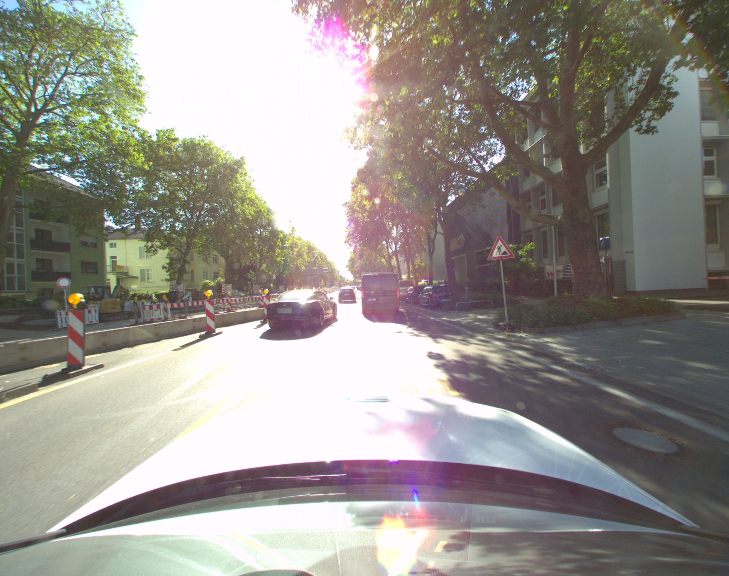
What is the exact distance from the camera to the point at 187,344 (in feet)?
26.6

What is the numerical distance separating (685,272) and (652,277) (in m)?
2.00

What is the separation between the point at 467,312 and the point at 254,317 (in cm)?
1041

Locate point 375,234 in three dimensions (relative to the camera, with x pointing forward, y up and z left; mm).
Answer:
(34445, 6282, -1261)

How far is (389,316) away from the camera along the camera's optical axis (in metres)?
14.4

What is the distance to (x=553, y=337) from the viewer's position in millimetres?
7562

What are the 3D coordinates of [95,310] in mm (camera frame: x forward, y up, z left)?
(17639, -1354, 16498)

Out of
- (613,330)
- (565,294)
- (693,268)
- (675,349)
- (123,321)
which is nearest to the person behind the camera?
(675,349)

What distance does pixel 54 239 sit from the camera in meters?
28.3

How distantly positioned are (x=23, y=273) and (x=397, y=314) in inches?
1304

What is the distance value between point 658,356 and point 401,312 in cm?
1142

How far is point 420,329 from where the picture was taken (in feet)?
32.2

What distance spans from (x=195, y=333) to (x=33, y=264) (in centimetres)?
2965

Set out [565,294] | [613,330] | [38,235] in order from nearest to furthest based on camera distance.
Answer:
[613,330] < [565,294] < [38,235]

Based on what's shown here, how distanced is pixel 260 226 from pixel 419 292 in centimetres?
3577

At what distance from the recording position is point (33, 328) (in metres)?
15.5

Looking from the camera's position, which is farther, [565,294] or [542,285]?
[542,285]

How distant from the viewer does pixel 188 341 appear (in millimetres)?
8822

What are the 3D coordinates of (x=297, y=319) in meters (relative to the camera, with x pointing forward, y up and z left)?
(9.54, -1.02, 2.23)

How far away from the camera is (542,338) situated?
7.60 metres

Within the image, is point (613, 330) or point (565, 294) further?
point (565, 294)

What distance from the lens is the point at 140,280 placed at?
44301 mm

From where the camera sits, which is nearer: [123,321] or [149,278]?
[123,321]
